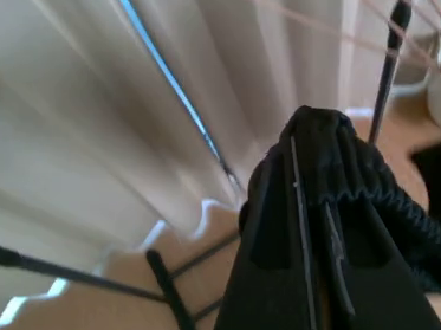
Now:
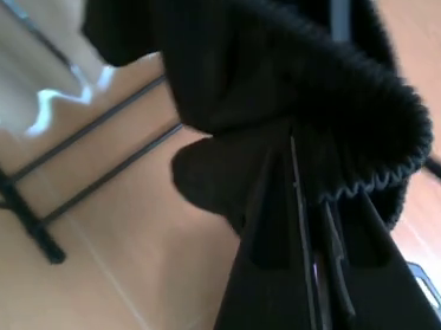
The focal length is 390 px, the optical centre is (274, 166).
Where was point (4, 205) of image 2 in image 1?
[163, 299]
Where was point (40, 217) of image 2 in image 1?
[191, 313]
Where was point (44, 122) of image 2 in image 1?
[203, 227]
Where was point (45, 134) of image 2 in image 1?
[202, 238]
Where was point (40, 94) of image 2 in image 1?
[204, 202]
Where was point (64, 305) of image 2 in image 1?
out of view
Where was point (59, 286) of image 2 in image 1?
out of view
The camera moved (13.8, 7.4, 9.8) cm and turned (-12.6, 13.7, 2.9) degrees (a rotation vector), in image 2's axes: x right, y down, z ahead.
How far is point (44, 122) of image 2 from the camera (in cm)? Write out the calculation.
Match in image 1: (203, 227)
Lens distortion: small
Corrected for the turn = (203, 227) rotated by (12.6, -13.7, -2.9) degrees = (103, 148)
Disparity in x = 103 - 44 = 59 px
Pixels from centre = 103 - 274 = -171 px
Depth = (focal length × move right - pixels from centre × move ahead) / disparity = (390 × 13.8 - (-171) × 9.8) / 59 = (5382 - (-1675.8)) / 59 = 7057.8 / 59 = 119.6 cm
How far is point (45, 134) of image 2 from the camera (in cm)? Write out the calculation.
Match in image 1: (202, 238)
Lens distortion: small
Corrected for the turn = (202, 238) rotated by (12.6, -13.7, -2.9) degrees = (103, 159)
Disparity in x = 103 - 45 = 58 px
Pixels from centre = 103 - 274 = -171 px
Depth = (focal length × move right - pixels from centre × move ahead) / disparity = (390 × 13.8 - (-171) × 9.8) / 58 = (5382 - (-1675.8)) / 58 = 7057.8 / 58 = 121.7 cm
